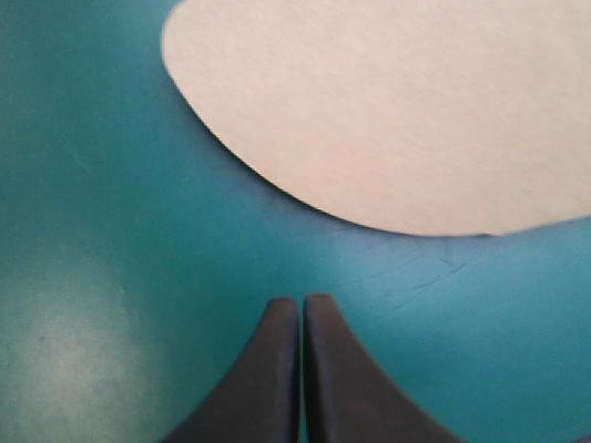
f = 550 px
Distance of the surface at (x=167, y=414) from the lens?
It's roughly 180 millimeters from the lens.
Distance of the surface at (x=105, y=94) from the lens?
It's roughly 184 millimeters from the lens.
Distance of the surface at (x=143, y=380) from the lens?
It's roughly 181 millimeters from the lens.
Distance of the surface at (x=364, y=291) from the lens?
It's roughly 183 millimeters from the lens.
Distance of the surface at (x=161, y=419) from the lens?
It's roughly 180 millimeters from the lens.
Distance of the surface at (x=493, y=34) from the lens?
It's roughly 185 millimeters from the lens.
